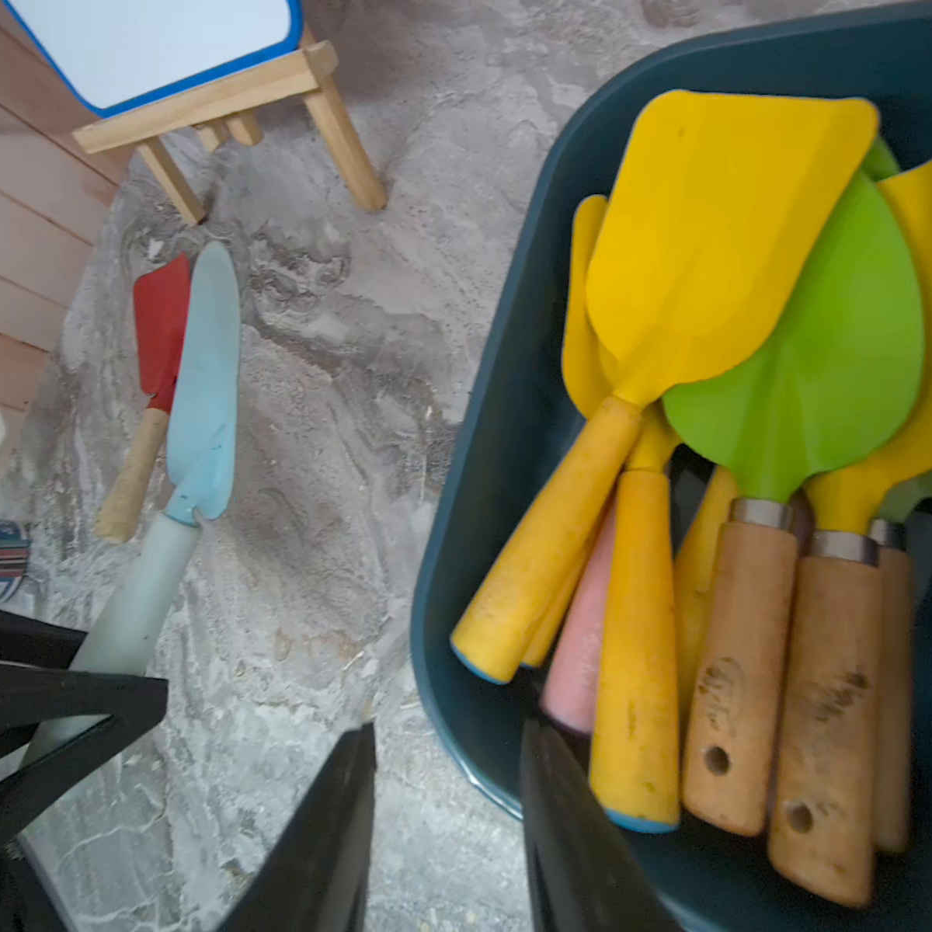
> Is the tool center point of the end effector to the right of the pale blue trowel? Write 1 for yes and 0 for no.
1
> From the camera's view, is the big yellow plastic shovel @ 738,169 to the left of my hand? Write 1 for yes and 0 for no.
0
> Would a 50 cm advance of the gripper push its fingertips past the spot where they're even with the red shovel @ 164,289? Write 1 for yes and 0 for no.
1
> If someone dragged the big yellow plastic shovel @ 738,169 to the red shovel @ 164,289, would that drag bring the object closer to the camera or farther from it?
farther
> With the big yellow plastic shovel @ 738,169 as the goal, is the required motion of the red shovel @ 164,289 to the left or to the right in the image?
right
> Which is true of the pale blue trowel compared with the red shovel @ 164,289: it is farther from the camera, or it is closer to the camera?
closer
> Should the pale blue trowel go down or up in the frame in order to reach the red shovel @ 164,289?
up
